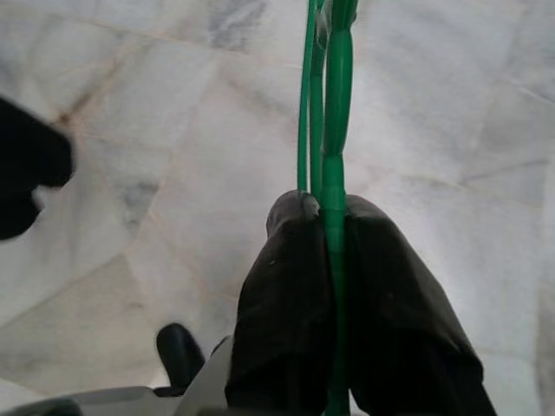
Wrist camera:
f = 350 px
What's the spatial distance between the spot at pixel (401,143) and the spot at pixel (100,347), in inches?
26.0 in

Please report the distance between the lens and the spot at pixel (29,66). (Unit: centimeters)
81.3 cm

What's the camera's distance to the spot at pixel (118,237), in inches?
26.0 in

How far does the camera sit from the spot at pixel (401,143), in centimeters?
63.7 cm

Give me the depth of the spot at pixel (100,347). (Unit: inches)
25.0 in

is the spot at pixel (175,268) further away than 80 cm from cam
no

